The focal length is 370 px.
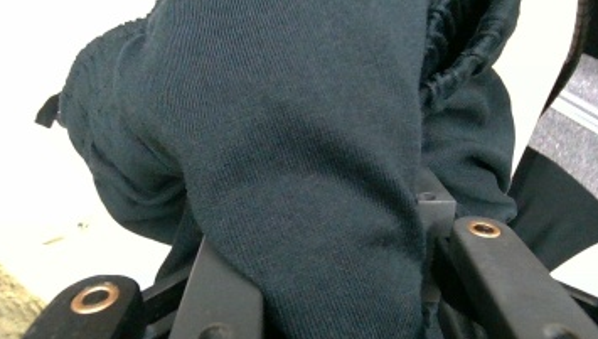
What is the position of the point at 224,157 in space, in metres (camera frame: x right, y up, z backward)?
(-0.014, 0.002, -0.071)

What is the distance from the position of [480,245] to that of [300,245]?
0.04m

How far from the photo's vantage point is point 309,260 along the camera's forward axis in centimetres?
6.6

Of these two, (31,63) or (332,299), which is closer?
(332,299)

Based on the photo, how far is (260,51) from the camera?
0.237 feet

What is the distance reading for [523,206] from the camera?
35.9cm

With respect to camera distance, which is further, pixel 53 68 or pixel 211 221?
pixel 53 68

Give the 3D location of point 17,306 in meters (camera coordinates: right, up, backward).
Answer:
(-0.144, -0.070, -0.191)

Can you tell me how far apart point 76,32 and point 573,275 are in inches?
19.07

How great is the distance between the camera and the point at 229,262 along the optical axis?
7.1cm

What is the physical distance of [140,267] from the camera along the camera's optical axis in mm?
219

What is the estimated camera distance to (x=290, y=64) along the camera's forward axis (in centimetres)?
7.2

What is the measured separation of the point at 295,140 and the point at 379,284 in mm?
31

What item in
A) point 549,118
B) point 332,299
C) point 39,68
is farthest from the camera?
point 549,118

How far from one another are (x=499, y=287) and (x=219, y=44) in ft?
0.22

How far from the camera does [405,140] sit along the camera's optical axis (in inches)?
3.06

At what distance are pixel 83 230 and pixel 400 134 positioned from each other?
0.22 meters

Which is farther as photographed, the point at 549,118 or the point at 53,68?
the point at 549,118

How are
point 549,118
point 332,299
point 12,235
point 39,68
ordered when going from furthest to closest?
point 549,118 → point 39,68 → point 12,235 → point 332,299

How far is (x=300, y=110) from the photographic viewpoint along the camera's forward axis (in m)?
0.07

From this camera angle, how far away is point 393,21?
0.08 metres

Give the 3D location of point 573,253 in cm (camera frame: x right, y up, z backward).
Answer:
(26.1, -8.0, -33.2)
